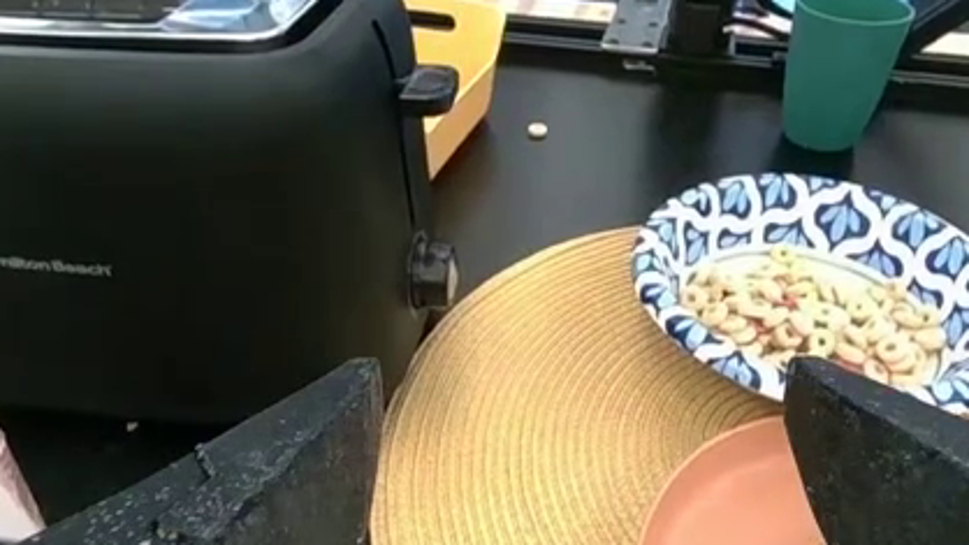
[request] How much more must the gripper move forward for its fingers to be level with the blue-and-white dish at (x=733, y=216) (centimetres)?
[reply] Around 31.9cm to go.
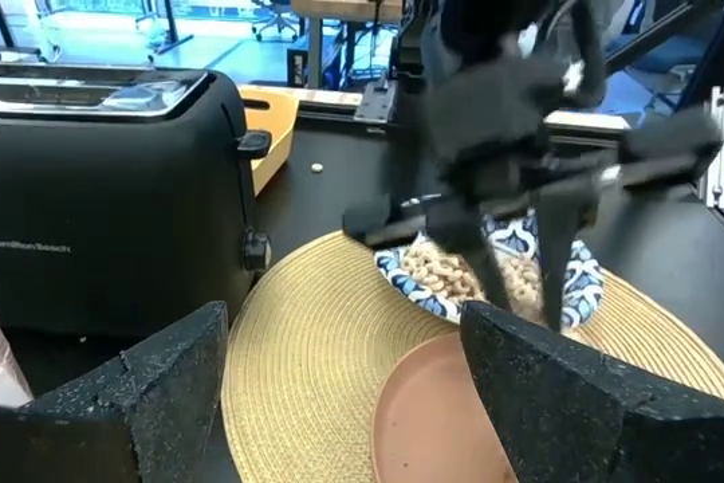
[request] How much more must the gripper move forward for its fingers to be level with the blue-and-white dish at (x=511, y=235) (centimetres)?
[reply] Around 30.2cm to go.
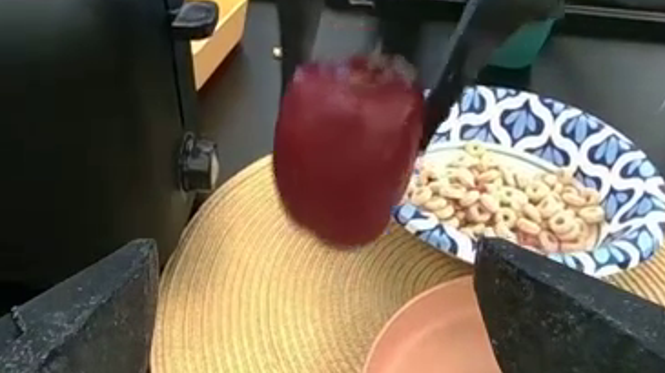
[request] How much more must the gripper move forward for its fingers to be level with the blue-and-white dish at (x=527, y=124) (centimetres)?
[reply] Around 31.3cm to go.
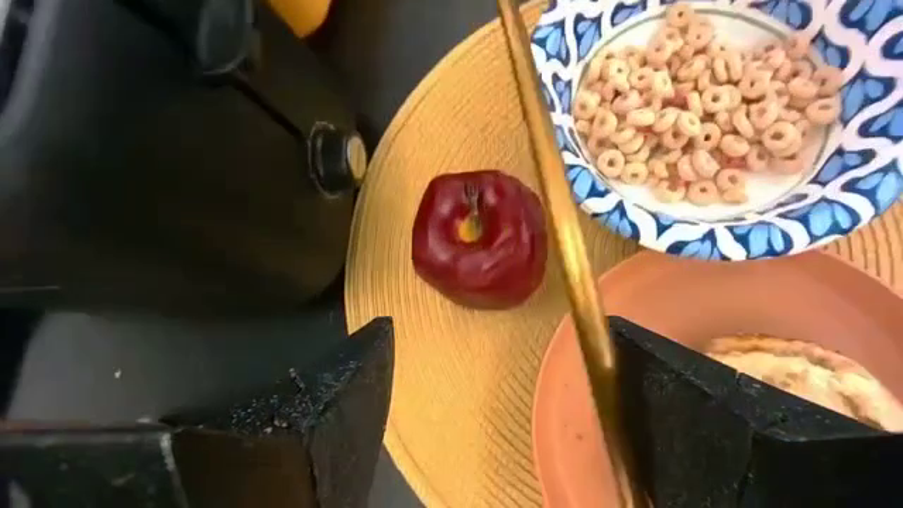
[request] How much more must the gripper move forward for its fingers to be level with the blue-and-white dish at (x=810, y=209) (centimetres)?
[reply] Around 9.8cm to go.
